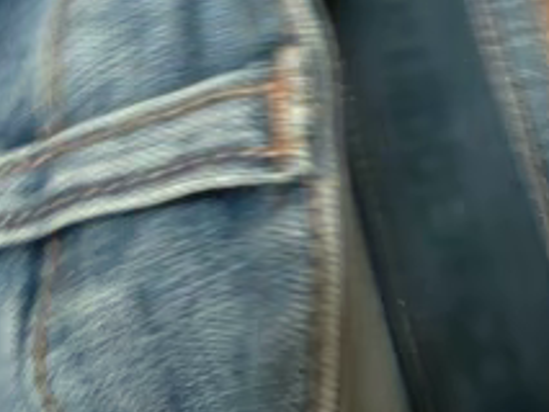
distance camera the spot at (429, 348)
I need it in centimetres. approximately 12.4 cm
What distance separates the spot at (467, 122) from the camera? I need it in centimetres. approximately 13.4 cm
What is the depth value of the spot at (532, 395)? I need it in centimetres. approximately 12.1 cm
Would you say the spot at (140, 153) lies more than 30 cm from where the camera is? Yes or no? no
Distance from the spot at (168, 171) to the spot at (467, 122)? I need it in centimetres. approximately 4.8 cm
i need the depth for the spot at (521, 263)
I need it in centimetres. approximately 12.7 cm
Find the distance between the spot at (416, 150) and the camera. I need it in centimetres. approximately 13.3 cm
